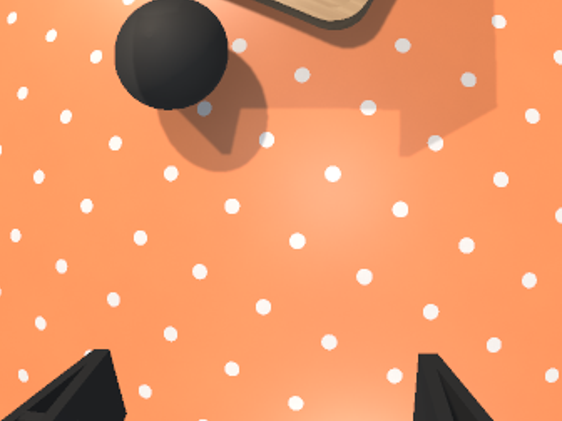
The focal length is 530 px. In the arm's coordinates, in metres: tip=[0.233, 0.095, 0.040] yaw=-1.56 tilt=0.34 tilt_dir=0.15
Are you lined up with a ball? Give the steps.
Ball: at (171, 52)
Spot straight below the gripper: (312, 307)
Offset right in the image ≈ -0.043 m
Offset up in the image ≈ 0.089 m
Image right, in the arm's axes = (cos(yaw), sin(yaw)) = (cos(-1.56), sin(-1.56)) = (0.011, -1.000)
Image up, in the arm's axes = (-sin(yaw), cos(yaw)) = (1.000, 0.011)
Move = offset right · image right + offset up · image up = -0.043 · (0.011, -1.000) + 0.089 · (1.000, 0.011) = (0.089, 0.044) m
Goal = tip + move = (0.233, 0.095) + (0.089, 0.044) = (0.322, 0.139) m
Length of the move = √(0.089² + 0.044²) = 0.099 m
Lined up (within 0.02 m)? 0.099 ≥ 0.02, so no
